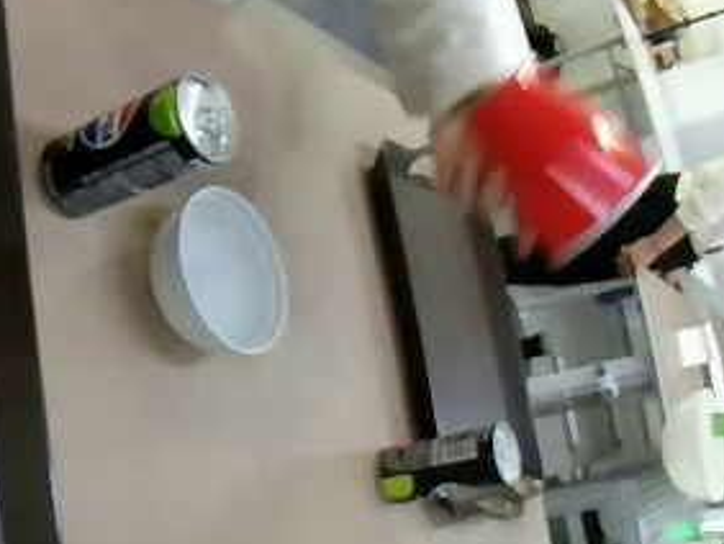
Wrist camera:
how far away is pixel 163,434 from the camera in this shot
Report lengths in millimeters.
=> 563 millimeters
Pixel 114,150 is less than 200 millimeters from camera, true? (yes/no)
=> no
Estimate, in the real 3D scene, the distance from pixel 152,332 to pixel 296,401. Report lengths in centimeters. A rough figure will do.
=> 16 centimeters
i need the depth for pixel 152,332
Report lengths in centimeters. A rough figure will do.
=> 58 centimeters
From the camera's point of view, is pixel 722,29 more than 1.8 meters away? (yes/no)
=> yes
